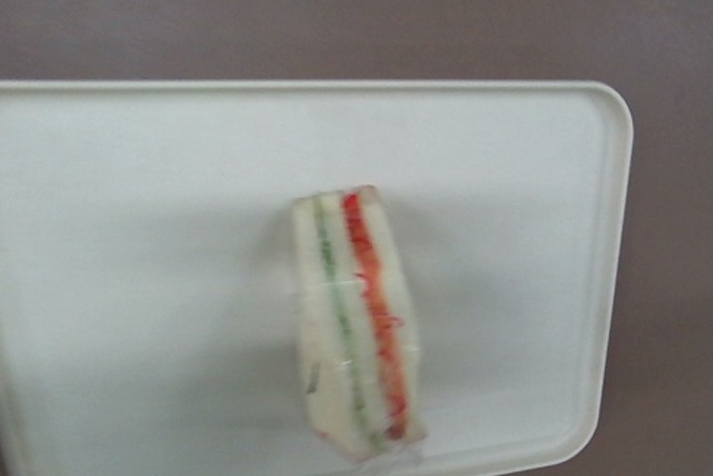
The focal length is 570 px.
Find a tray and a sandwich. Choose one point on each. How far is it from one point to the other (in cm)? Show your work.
Tray: at (114, 239), depth ≈ 30.3 cm
Sandwich: at (356, 327), depth ≈ 29.3 cm
Offset across the image ≈ 13.8 cm
Depth offset = 30.3 − 29.3 = 1.0 cm
Total distance = √(offset across the image² + depth offset²) = √(13.8² + 1.0²) = 13.8 cm
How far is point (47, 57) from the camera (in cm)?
27.1
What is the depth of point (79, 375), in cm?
32.0
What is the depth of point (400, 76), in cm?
31.6
